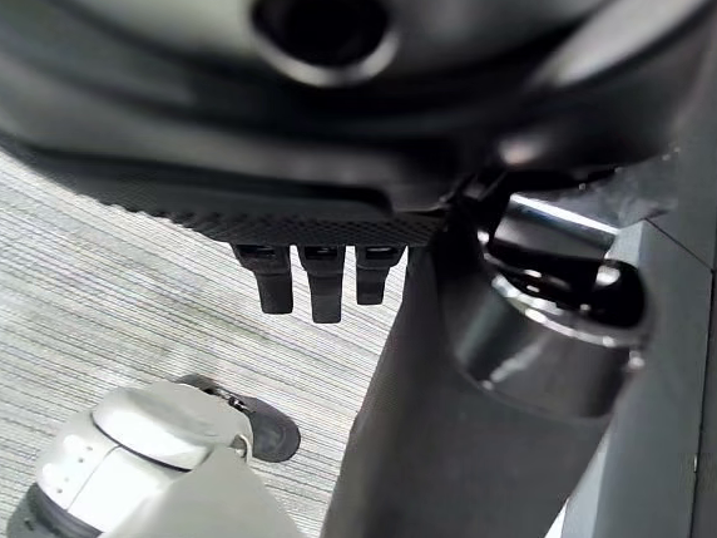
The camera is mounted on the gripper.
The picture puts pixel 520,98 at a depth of 4.7 centimeters.
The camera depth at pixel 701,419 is 63.6 centimeters.
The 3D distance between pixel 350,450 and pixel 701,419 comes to 85.3 centimeters.
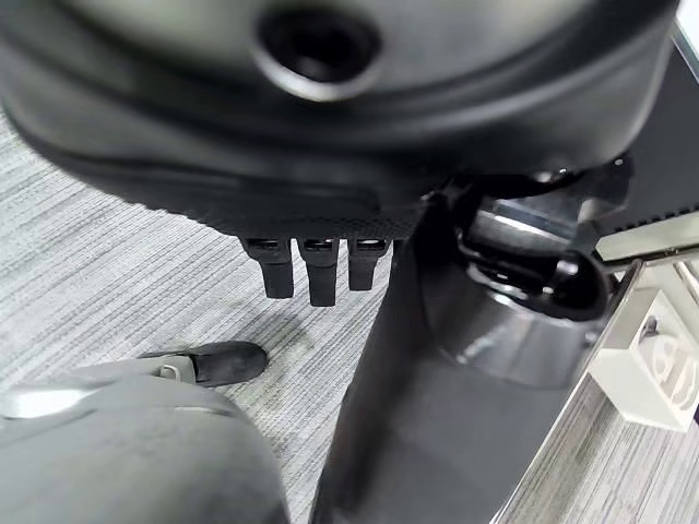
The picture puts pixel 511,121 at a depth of 4.7 centimeters.
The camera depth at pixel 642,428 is 89.7 centimeters.
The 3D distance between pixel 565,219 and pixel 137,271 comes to 66.0 centimeters.
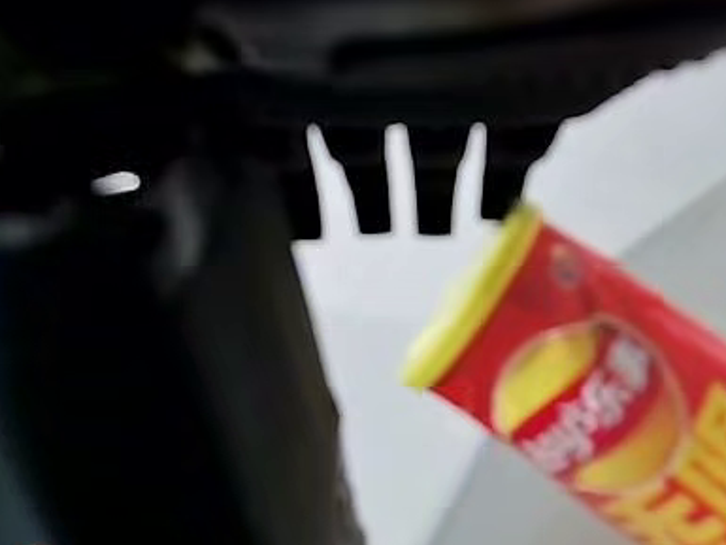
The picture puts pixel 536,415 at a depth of 15.6 centimeters.
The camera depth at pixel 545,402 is 15.4 centimeters.
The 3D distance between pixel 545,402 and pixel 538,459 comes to 2.0 centimeters.
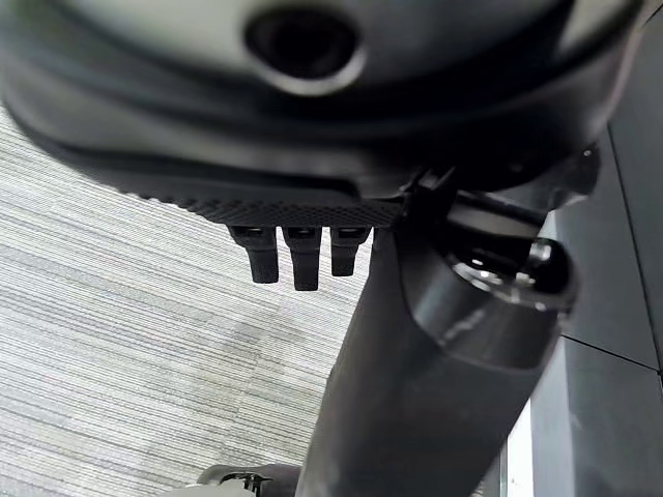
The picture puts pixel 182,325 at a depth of 56.8 centimeters.
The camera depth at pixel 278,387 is 57.1 centimeters.
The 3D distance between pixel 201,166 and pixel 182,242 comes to 63.1 centimeters.
